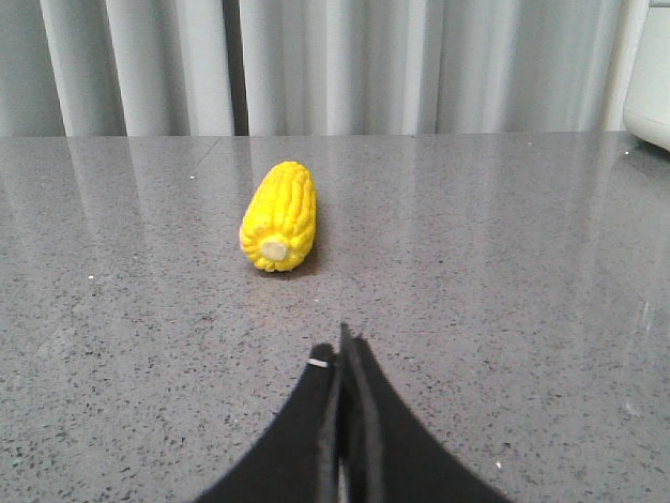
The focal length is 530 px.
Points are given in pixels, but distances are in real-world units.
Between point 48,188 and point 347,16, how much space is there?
0.418 m

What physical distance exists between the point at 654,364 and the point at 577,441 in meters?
0.079

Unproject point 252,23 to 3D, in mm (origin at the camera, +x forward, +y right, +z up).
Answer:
(704, -111, 307)

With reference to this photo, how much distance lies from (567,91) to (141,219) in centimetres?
61.3

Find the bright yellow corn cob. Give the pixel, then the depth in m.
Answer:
(279, 217), 0.348 m

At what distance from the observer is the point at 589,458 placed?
0.714ft

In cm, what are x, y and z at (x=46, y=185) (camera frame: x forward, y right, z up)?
(54.8, -29.9, 6.8)

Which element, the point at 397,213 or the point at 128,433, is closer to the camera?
the point at 128,433

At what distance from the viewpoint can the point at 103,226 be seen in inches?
17.54

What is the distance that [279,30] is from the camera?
2.355 ft

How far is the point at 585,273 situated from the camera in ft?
1.193

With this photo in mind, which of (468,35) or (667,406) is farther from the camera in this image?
(468,35)

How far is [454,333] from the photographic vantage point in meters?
0.298

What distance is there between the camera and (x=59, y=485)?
8.15 inches

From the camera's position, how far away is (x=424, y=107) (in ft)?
2.431

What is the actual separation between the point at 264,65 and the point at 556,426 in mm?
627

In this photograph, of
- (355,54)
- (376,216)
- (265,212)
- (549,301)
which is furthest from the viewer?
(355,54)

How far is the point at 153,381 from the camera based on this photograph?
10.32 inches
